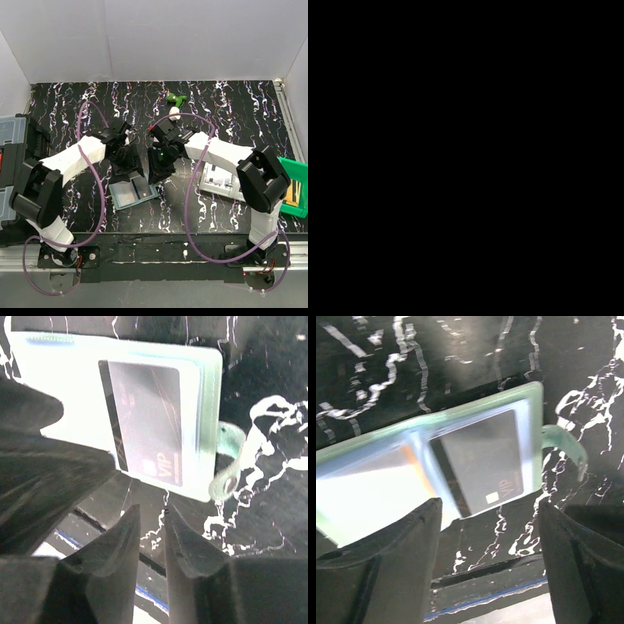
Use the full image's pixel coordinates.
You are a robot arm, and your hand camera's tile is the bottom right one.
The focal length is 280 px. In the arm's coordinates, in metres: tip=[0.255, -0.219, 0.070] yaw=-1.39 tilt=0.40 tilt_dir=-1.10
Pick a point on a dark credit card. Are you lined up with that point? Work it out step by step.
Dark credit card: at (483, 461)
Spot straight below the gripper: (466, 461)
Offset right in the picture ≈ 0.012 m
Offset up in the picture ≈ -0.003 m
Picture right, in the arm's axes = (cos(yaw), sin(yaw)) = (cos(-1.39), sin(-1.39)) = (0.180, -0.984)
Picture up, in the arm's axes = (-sin(yaw), cos(yaw)) = (0.984, 0.180)
Move = offset right × picture right + offset up × picture up = 0.012 × (0.180, -0.984) + (-0.003) × (0.984, 0.180) = (-0.001, -0.012) m
New position = tip + move = (0.255, -0.219) + (-0.001, -0.012) = (0.254, -0.231) m
Distance to move = √((-0.001)² + (-0.012)²) = 0.012 m
Lined up (within 0.02 m)? 0.012 < 0.02, so yes
